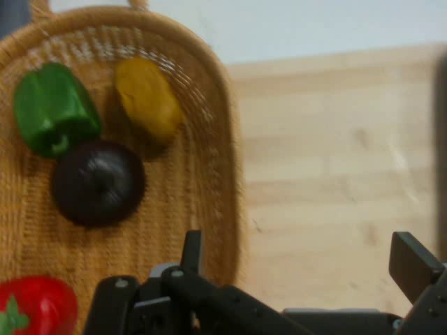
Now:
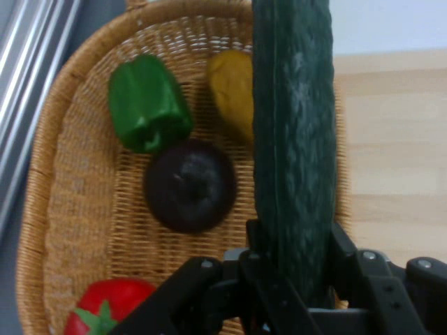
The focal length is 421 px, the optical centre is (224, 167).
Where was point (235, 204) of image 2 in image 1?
[144, 198]
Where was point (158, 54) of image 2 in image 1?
[65, 63]
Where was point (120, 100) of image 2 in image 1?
[25, 104]
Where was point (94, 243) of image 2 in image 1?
[2, 250]
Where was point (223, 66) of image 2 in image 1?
[128, 72]
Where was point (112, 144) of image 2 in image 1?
[20, 151]
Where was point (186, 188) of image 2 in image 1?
[93, 183]
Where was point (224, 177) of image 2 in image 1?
[131, 172]
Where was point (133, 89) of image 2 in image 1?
[39, 94]
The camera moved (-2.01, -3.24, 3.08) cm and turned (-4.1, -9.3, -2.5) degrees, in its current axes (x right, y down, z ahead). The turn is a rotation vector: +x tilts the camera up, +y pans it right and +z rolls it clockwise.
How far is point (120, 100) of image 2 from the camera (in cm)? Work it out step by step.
Same point in image 1: (25, 104)
Lens distortion: small
With the camera's turn undone = (25, 104) rotated by (4.1, 9.3, 2.5) degrees = (105, 71)
Disparity in y = 71 - 100 = -29 px
Pixels from centre = 71 - 167 = -96 px
Depth = (focal length × move down - pixels from centre × move ahead) / disparity = (421 × (-3.24) - (-96) × 3.08) / (-29) = (-1364.04 - (-295.68)) / (-29) = -1068.36 / (-29) = 36.8 cm
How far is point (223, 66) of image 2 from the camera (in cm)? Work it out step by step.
Same point in image 1: (128, 72)
Lens distortion: small
With the camera's turn undone = (128, 72) rotated by (4.1, 9.3, 2.5) degrees = (202, 40)
Disparity in y = 40 - 66 = -26 px
Pixels from centre = 40 - 167 = -127 px
Depth = (focal length × move down - pixels from centre × move ahead) / disparity = (421 × (-3.24) - (-127) × 3.08) / (-26) = (-1364.04 - (-391.16)) / (-26) = -972.88 / (-26) = 37.4 cm
